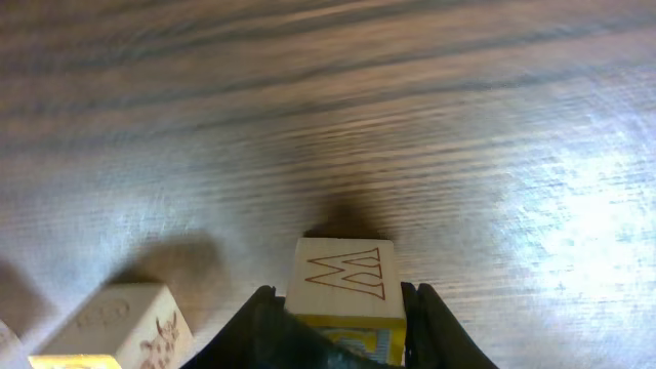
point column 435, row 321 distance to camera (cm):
7
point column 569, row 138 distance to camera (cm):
8
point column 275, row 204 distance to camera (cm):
10
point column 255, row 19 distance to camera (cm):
8
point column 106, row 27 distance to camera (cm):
8
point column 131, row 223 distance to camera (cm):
11
